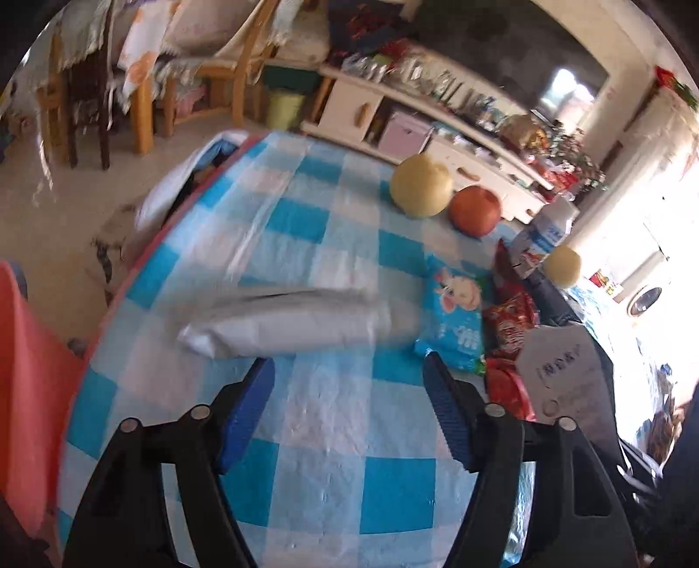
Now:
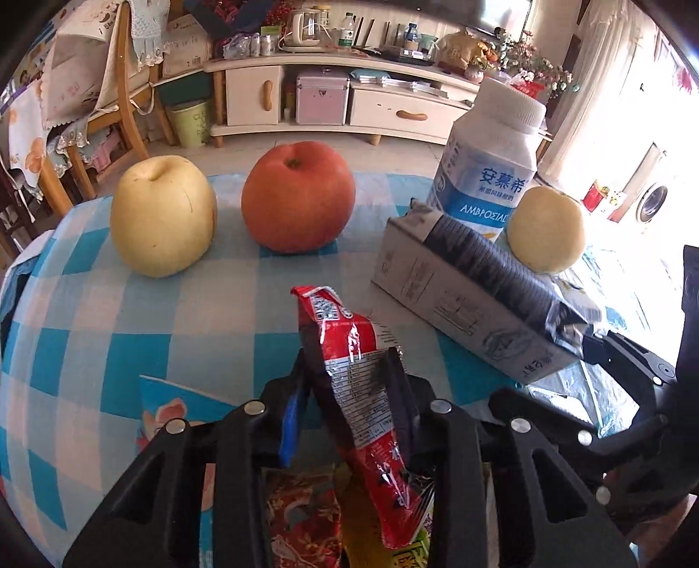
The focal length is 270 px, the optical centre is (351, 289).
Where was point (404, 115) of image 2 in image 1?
[463, 172]
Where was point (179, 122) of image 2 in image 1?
[273, 104]
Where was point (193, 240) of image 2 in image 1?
[439, 205]
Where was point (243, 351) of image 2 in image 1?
[457, 262]
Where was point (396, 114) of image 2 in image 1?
[457, 169]
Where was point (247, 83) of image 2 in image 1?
[350, 98]
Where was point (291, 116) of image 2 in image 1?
[373, 140]
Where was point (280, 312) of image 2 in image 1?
[466, 253]
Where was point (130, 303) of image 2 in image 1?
[387, 217]
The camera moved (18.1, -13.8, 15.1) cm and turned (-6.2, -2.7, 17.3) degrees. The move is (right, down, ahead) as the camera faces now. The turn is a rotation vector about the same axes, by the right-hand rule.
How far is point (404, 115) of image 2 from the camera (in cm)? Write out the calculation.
Same point in image 1: (463, 172)
Lens distortion: too large to triangulate
Depth by eye ≈ 99.5 cm
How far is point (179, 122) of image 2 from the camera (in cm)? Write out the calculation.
Same point in image 1: (273, 104)
Lens distortion: too large to triangulate
Depth by eye ≈ 91.2 cm
